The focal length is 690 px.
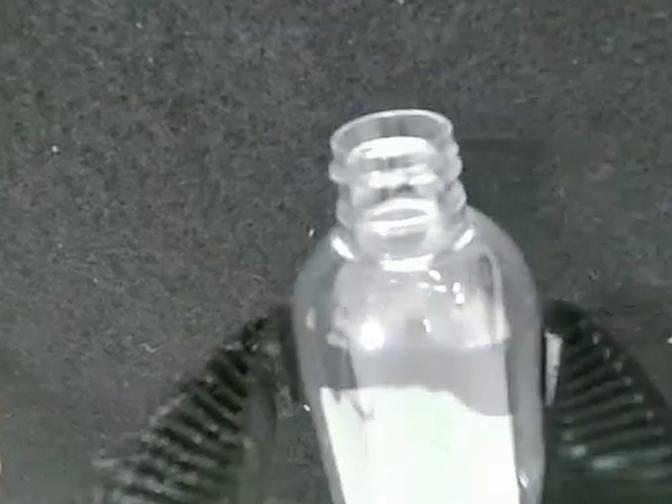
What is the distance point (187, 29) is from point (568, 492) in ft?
0.313

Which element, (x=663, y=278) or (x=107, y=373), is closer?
(x=663, y=278)

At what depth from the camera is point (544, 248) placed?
4.98 inches

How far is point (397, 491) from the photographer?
123 mm

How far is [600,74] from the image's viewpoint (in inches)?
4.29

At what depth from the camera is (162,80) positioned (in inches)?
5.05

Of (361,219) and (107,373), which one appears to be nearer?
(361,219)

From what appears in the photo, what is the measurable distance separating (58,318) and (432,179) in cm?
10.1

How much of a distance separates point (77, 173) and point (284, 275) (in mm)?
46

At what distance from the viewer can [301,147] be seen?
12.9cm

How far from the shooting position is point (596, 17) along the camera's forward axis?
105mm

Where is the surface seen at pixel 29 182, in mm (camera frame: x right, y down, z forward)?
(-63, -14, 148)

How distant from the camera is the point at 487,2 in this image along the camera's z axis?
0.353 feet

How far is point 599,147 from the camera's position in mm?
115

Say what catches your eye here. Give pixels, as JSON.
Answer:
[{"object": "clear bottle", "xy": [413, 324]}]

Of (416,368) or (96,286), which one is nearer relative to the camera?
(416,368)

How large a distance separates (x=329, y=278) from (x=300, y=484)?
7.9 centimetres

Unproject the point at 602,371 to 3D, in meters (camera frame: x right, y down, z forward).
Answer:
(0.042, 0.019, 0.107)
